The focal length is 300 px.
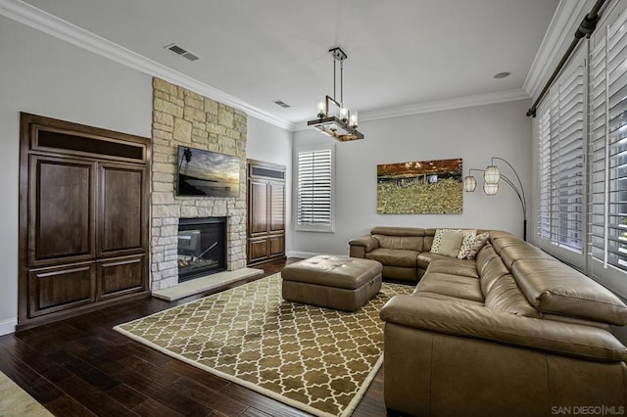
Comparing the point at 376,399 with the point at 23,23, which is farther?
the point at 23,23

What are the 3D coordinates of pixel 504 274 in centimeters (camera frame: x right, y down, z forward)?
(159, 55, 253)

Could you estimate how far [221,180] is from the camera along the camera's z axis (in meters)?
5.26

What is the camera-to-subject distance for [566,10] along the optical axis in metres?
2.84

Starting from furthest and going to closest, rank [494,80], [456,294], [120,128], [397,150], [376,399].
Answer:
[397,150] → [494,80] → [120,128] → [456,294] → [376,399]

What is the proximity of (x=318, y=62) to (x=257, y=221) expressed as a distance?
3.32m

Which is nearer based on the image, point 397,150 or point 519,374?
point 519,374

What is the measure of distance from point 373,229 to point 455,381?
447 centimetres

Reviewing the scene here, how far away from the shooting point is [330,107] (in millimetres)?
5785

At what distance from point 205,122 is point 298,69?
1.82 m

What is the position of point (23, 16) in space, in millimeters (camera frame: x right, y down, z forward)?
(-2873, -1904, 2986)

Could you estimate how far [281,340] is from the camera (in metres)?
2.78

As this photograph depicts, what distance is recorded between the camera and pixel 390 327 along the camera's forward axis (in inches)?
66.4

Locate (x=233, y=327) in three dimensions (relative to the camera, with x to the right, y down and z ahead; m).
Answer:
(-0.81, 1.21, 3.07)

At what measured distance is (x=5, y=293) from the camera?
115 inches

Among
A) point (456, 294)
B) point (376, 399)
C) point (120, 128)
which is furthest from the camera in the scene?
point (120, 128)

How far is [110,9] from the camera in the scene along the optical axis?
2.98 metres

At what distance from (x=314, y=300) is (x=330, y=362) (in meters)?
1.26

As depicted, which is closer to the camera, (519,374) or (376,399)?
(519,374)

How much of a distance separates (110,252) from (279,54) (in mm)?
3279

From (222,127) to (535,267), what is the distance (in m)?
4.89

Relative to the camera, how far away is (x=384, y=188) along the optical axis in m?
6.12

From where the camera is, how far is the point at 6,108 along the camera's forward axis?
2938 mm
